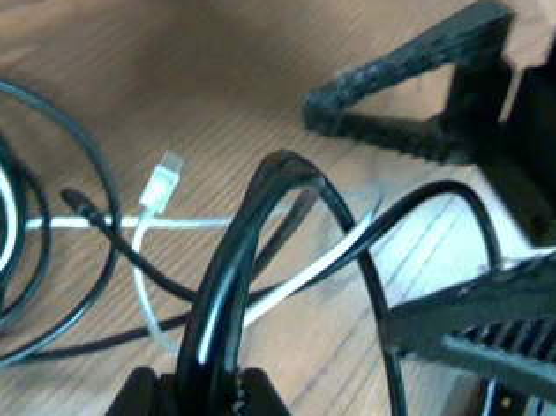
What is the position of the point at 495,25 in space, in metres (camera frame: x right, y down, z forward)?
(0.073, -0.063, 0.206)

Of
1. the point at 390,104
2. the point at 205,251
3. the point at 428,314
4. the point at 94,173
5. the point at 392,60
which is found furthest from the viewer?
the point at 390,104

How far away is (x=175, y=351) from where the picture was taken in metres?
0.286

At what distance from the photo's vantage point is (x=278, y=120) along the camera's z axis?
38.5 centimetres

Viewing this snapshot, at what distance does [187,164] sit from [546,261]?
0.218 meters

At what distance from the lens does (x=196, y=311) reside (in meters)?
0.087

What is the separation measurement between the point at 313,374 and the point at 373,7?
31.8 centimetres

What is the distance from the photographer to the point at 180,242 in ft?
1.008

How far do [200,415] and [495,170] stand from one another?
0.182 meters

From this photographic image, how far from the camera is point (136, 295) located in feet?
0.921

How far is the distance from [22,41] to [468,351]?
243mm

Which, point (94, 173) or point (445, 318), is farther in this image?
point (94, 173)

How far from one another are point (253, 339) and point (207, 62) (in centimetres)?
17.0

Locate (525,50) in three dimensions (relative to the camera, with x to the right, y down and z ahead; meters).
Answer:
(0.280, -0.182, 0.697)

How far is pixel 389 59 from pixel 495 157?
6.0cm

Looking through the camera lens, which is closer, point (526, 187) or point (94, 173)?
point (526, 187)

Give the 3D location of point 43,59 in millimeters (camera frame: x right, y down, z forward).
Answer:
(-120, -76, 278)

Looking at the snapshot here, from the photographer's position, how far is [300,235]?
1.215ft

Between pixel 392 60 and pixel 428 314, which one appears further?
pixel 392 60

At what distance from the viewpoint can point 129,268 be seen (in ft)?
0.925

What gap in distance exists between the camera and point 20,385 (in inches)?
9.13

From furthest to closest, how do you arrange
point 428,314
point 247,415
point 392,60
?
point 392,60, point 428,314, point 247,415

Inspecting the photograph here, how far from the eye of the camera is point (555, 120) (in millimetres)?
204
